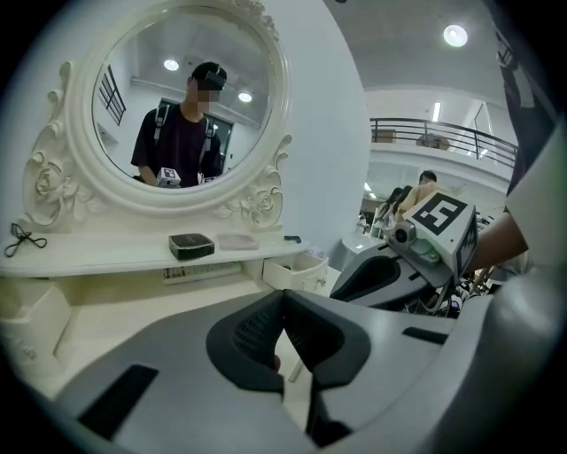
**Question:** Could you estimate how far the spot at pixel (342, 214) is from the camera?
A) 1028 mm
B) 393 mm
C) 1664 mm
D) 636 mm
**Answer:** A) 1028 mm

**Question:** Less than 200 mm between the lens and the spot at pixel (279, 113)?
A) Yes
B) No
**Answer:** B) No

**Question:** Measure the straight-line distance from the spot at pixel (342, 214) to the spot at pixel (215, 246).
A) 1003 mm
B) 355 mm
C) 597 mm
**Answer:** A) 1003 mm

**Question:** Am I right that the spot at pixel (297, 207) is closer to the camera than the spot at pixel (282, 348), or not?
A) No
B) Yes
**Answer:** A) No

